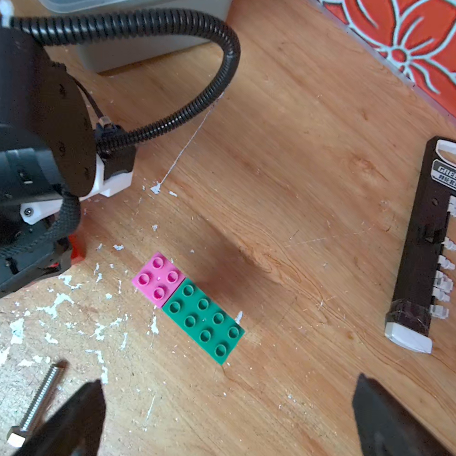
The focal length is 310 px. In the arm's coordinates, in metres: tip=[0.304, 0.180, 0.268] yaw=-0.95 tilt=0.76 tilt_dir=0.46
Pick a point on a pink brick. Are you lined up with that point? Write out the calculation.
Pink brick: at (158, 279)
Spot straight below the gripper: (202, 349)
Error right in the picture ≈ -0.038 m
Error up in the picture ≈ 0.050 m
Picture right, in the arm's axes = (cos(yaw), sin(yaw)) = (cos(-0.95), sin(-0.95)) = (0.582, -0.813)
Picture up, in the arm's axes = (-sin(yaw), cos(yaw)) = (0.813, 0.582)
Move = error right × picture right + error up × picture up = -0.038 × (0.582, -0.813) + 0.050 × (0.813, 0.582) = (0.019, 0.060) m
Goal = tip + move = (0.304, 0.180) + (0.019, 0.060) = (0.323, 0.240) m
Length of the move = √(0.019² + 0.060²) = 0.063 m
Lined up (within 0.02 m)? 0.063 ≥ 0.02, so no
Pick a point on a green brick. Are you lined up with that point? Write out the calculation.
Green brick: at (204, 320)
Spot straight below the gripper: (202, 349)
Error right in the picture ≈ 0.000 m
Error up in the picture ≈ 0.021 m
Picture right, in the arm's axes = (cos(yaw), sin(yaw)) = (cos(-0.95), sin(-0.95)) = (0.582, -0.813)
Picture up, in the arm's axes = (-sin(yaw), cos(yaw)) = (0.813, 0.582)
Move = error right × picture right + error up × picture up = 0.000 × (0.582, -0.813) + 0.021 × (0.813, 0.582) = (0.017, 0.012) m
Goal = tip + move = (0.304, 0.180) + (0.017, 0.012) = (0.321, 0.192) m
Length of the move = √(0.017² + 0.012²) = 0.021 m
Lined up (within 0.02 m)? 0.021 ≥ 0.02, so no
